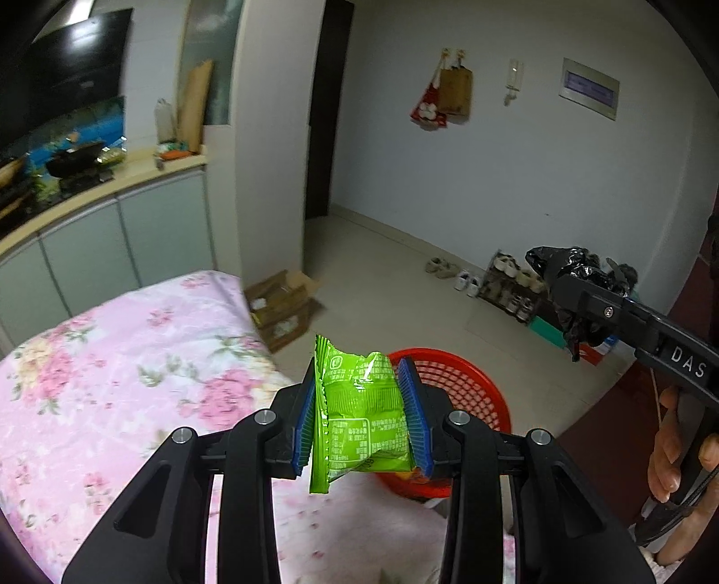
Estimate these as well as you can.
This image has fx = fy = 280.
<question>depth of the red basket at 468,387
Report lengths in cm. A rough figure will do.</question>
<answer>It's 37 cm away.</answer>
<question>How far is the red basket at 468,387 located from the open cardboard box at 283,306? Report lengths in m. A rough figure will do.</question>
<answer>Around 0.85 m.</answer>
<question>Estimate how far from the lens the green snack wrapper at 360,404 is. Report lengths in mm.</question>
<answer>The depth is 91 mm.</answer>
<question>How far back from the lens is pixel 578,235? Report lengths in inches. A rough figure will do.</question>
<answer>Close to 51 in.</answer>
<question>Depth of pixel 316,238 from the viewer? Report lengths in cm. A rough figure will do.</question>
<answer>Estimated at 206 cm.</answer>
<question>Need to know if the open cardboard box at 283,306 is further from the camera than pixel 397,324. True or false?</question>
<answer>false</answer>
